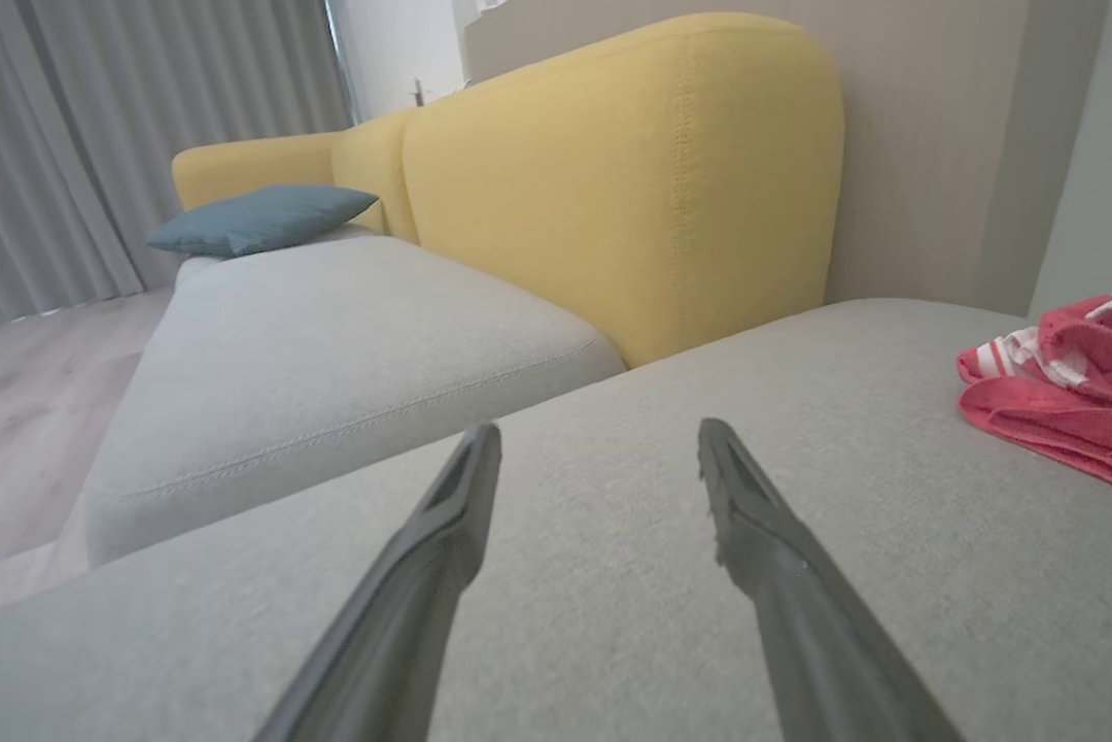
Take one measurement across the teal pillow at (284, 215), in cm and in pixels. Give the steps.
Real size ~ 66.3 cm
Endpoints: (148, 242), (376, 197)
Size in pixels = sqrt((376 - 148)**2 + (242 - 197)**2) = 232 px
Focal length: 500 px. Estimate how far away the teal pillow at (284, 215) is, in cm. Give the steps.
Distance from the camera = focal length * real size / size in pixels = 500 * 66.3 / 232 = 142.9 cm
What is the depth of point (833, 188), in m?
0.656
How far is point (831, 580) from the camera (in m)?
0.064
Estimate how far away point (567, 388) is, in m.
0.589
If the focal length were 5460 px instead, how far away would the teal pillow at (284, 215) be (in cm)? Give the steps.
Distance from the camera = focal length * real size / size in pixels = 5460 * 66.3 / 232 = 1560.3 cm
